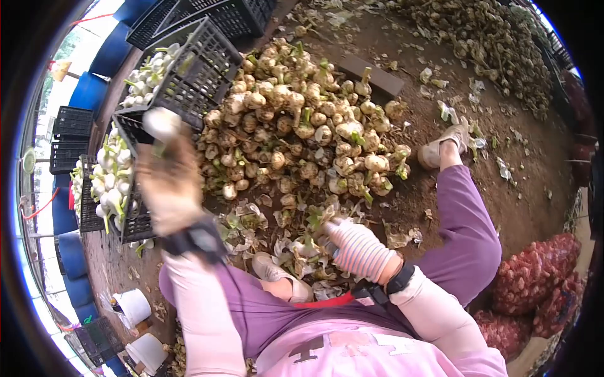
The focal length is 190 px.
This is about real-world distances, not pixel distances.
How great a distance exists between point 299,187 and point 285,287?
297mm

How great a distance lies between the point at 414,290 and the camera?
0.755 ft

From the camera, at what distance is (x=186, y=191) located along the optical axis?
8.48 inches

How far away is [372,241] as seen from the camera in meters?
0.291

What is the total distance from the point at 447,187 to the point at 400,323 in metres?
0.318

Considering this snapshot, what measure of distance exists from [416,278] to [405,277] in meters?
0.023

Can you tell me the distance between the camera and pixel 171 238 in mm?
189

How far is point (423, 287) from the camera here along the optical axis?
0.756 ft

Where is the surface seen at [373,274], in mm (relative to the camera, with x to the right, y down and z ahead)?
(96, 116, 259)

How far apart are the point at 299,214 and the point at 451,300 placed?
48.1 centimetres

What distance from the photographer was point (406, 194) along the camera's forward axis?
0.552 m

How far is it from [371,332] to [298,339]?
11.9cm

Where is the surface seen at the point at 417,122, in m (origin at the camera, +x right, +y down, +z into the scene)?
(0.359, -0.243, 0.529)

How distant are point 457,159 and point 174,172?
628 millimetres

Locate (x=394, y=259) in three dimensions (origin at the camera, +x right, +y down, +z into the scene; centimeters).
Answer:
(13.1, 9.5, 26.2)

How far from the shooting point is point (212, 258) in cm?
21.4

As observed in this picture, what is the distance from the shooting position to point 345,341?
0.697 feet

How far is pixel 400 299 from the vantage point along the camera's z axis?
0.785 feet
